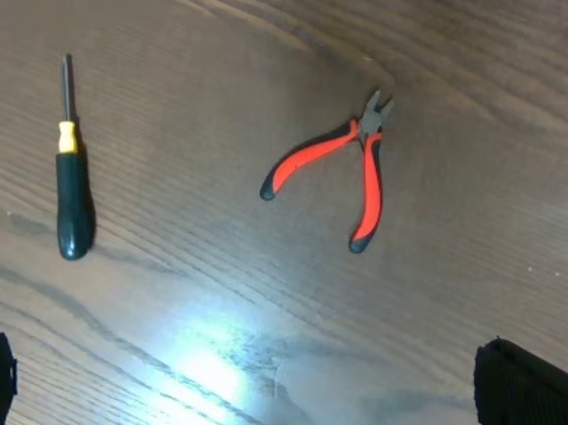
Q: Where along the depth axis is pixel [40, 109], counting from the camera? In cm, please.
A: Around 34.2 centimetres.
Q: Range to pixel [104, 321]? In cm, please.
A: Around 34.3 centimetres.
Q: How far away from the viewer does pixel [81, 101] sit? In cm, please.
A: Around 34.2 centimetres.
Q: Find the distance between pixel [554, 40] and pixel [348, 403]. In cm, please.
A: Around 28.6 centimetres.
